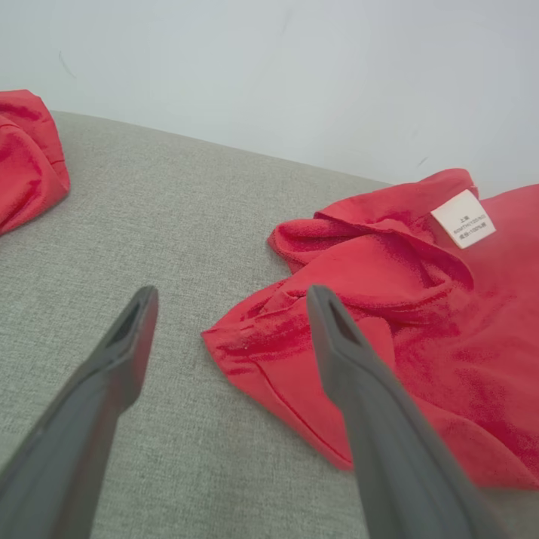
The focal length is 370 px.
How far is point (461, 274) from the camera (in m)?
0.205
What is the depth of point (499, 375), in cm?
18.0
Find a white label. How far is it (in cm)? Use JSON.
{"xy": [460, 215], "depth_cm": 22.5}
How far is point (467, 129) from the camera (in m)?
0.548
